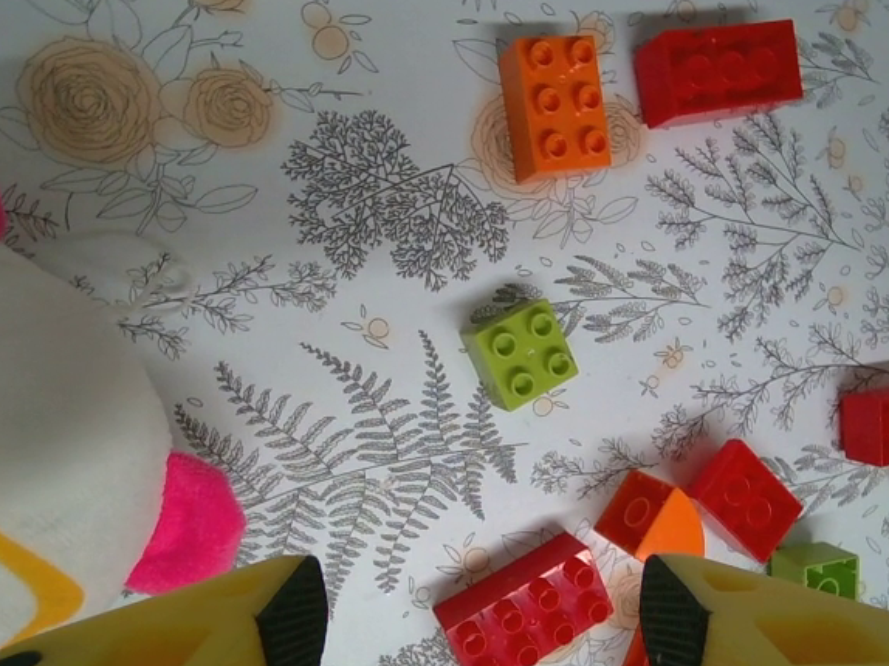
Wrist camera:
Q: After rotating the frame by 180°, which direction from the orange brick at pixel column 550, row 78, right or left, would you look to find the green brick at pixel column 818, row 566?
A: left
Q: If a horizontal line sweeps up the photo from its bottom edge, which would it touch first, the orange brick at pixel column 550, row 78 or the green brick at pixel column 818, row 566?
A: the green brick
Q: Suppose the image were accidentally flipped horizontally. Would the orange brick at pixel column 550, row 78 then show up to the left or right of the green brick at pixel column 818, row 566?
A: right
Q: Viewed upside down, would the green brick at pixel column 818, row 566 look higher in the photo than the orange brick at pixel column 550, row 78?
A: yes
